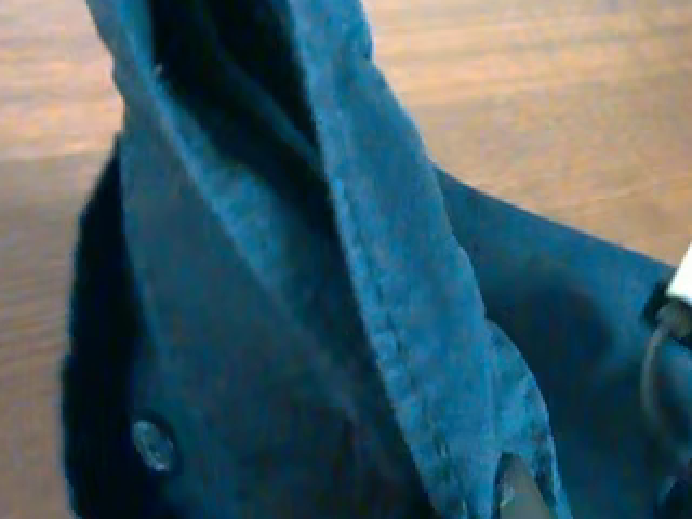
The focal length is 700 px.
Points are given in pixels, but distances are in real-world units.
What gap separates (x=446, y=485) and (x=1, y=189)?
0.323m

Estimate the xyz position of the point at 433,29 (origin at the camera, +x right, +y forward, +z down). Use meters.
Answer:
(0.061, 0.480, -0.159)

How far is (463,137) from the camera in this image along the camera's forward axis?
433 millimetres

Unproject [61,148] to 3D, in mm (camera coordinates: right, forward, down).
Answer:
(-134, 369, -54)

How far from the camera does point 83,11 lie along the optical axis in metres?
0.418

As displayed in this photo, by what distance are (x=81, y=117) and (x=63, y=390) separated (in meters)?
0.147

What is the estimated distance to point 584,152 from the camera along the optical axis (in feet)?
1.481

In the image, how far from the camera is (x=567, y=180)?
434 mm

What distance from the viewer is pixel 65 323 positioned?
0.323 m

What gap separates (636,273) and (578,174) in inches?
3.76

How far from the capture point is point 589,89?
0.487 m

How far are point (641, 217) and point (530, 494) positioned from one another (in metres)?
0.395

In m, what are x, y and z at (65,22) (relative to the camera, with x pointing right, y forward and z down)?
(-0.148, 0.411, -0.129)

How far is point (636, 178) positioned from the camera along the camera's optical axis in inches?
17.69

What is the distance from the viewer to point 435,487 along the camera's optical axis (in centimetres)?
8.1

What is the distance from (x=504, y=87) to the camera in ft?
1.533
